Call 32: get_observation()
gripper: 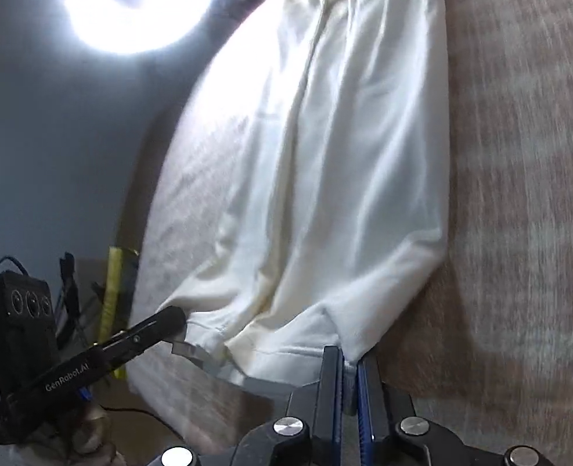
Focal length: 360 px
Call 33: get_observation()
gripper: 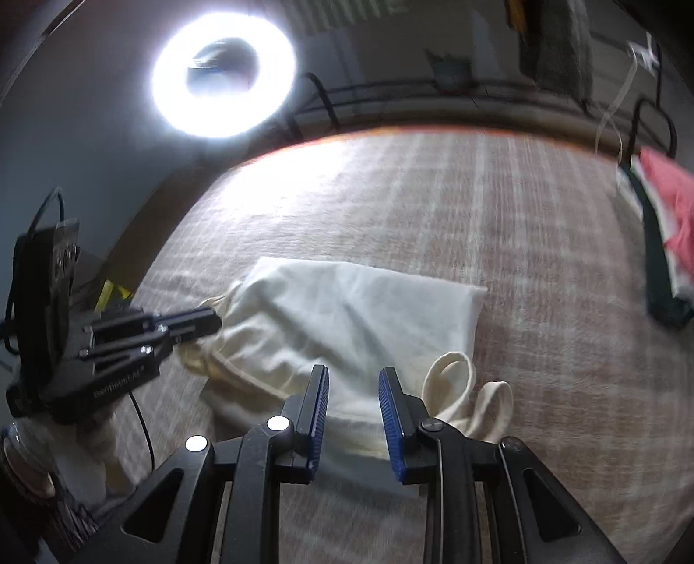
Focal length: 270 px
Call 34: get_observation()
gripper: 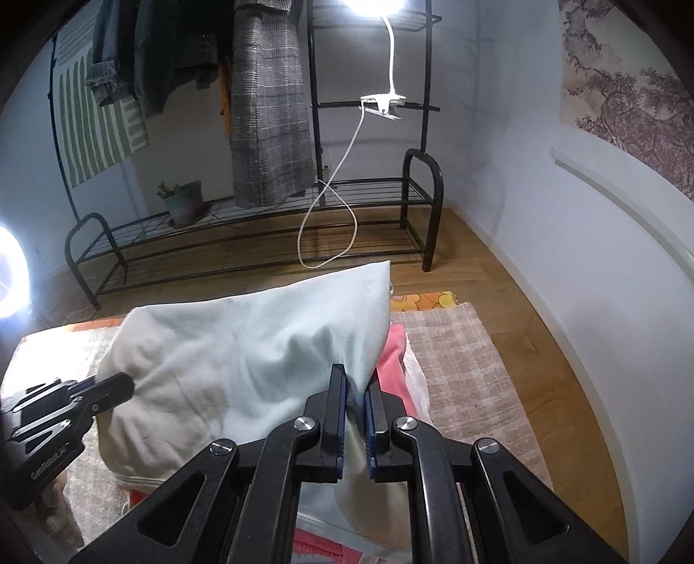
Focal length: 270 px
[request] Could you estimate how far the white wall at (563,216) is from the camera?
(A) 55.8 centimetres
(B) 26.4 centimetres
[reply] (A)
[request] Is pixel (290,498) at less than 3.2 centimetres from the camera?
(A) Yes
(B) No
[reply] (B)
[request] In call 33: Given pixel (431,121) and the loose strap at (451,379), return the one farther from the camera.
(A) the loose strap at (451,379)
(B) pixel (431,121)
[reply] (B)
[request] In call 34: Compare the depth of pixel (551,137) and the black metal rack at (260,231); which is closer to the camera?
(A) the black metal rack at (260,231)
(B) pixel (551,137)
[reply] (B)
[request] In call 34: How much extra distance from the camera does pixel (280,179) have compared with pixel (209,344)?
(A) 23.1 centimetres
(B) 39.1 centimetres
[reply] (B)
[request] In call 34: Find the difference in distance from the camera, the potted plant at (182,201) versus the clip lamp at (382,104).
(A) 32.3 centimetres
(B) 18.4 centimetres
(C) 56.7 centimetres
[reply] (B)
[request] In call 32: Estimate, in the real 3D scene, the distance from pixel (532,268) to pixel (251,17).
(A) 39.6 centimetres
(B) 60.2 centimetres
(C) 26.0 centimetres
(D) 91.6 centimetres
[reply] (B)
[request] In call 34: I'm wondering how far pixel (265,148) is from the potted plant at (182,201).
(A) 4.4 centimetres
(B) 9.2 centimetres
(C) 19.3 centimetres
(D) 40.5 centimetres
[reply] (D)
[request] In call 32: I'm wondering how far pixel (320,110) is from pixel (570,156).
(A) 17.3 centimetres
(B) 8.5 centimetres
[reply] (A)
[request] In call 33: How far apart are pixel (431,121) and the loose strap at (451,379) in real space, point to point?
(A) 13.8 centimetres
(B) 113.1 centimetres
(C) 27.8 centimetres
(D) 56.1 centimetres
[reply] (B)
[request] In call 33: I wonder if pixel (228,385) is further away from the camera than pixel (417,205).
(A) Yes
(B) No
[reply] (B)
